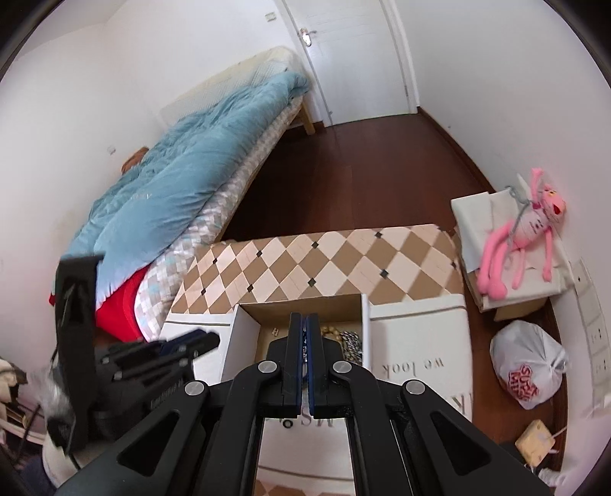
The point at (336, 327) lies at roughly 33.1 cm from the camera.
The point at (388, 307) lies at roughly 32.8 cm from the camera.
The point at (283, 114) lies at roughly 128.9 cm from the camera.
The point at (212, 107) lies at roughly 171.2 cm from the camera.
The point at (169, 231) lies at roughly 58.2 cm from the camera.
